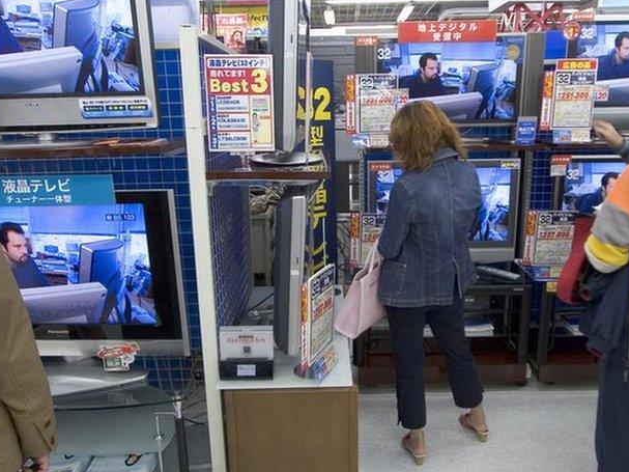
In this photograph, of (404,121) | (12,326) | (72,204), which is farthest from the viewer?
(404,121)

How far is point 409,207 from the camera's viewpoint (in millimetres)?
2111

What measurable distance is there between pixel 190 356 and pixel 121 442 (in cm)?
39

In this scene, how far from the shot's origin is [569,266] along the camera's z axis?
1.58m

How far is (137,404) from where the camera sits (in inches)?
76.8

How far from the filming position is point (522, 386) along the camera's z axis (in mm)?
3027

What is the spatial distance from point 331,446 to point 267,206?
2.06m

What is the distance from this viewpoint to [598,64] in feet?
8.84

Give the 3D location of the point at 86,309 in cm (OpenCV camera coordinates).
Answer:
(-77, 25, 185)

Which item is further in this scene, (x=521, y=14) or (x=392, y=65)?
(x=521, y=14)

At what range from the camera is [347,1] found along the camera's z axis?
11.0 metres

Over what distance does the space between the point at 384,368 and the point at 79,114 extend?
2.05m

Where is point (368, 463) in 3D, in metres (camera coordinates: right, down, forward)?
(0.24, 1.00, 2.41)

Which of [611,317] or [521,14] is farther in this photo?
[521,14]

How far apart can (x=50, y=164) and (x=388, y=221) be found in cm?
132

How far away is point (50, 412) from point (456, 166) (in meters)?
1.65

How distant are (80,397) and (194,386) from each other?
40 centimetres

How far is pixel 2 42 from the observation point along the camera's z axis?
165 cm

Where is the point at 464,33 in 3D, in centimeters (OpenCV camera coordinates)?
(73, -98, 268)

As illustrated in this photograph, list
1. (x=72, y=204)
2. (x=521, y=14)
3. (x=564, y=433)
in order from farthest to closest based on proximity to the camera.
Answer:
(x=521, y=14)
(x=564, y=433)
(x=72, y=204)

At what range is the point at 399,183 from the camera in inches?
84.7

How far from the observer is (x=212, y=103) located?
1.58 m

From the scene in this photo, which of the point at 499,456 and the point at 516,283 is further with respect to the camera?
the point at 516,283
